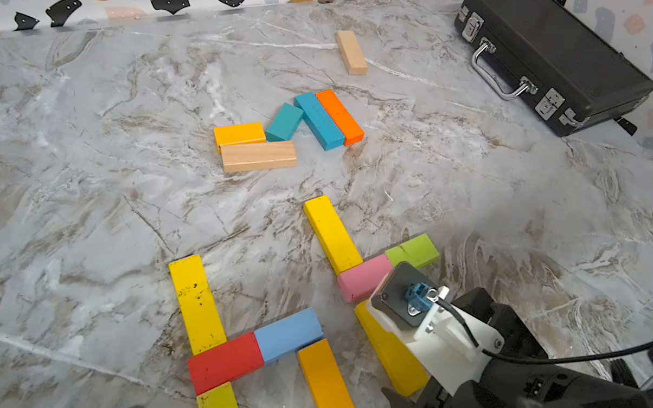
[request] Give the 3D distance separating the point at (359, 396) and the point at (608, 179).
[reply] 0.504 meters
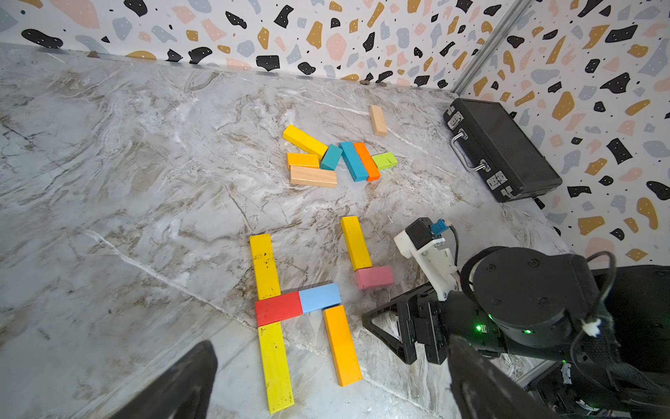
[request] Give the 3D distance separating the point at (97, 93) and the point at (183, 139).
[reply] 0.160 meters
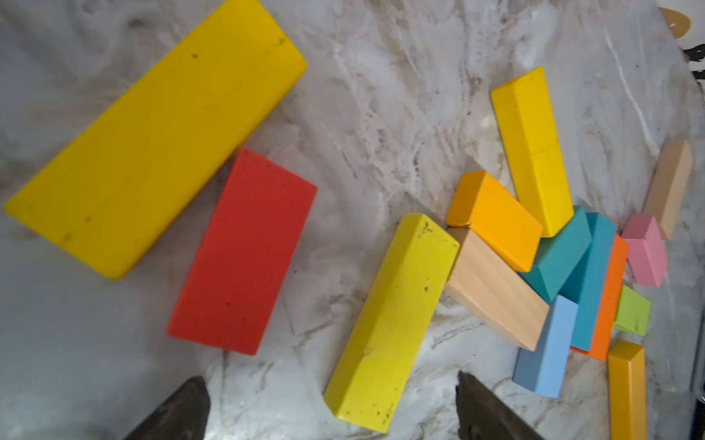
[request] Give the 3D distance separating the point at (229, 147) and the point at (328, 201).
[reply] 0.046 meters
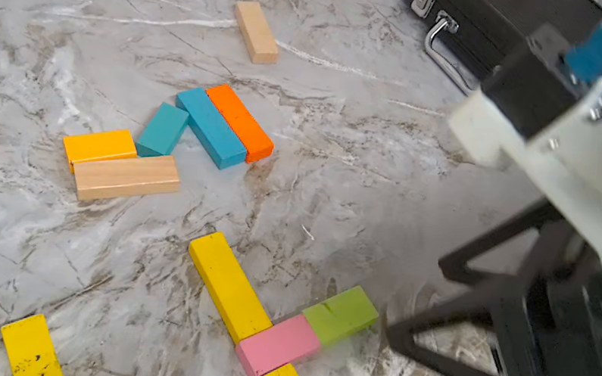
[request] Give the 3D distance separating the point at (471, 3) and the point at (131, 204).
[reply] 0.479 meters
